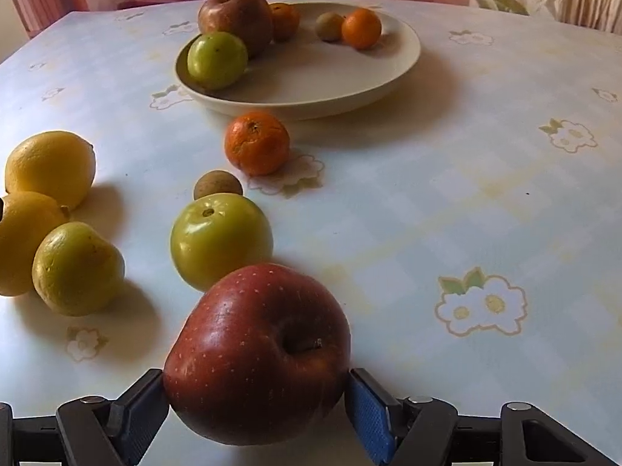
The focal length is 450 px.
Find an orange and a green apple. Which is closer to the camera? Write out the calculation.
Orange: at (255, 137), depth ≈ 25.0 cm
Green apple: at (222, 233), depth ≈ 19.3 cm
Compare the depths: 19.3 < 25.0
Closer to the camera: green apple
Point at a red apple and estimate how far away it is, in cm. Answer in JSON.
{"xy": [255, 367], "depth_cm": 12.0}
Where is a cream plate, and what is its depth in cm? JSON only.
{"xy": [306, 77], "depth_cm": 33.0}
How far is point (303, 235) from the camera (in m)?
0.237
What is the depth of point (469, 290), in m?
0.198
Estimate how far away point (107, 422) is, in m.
0.095
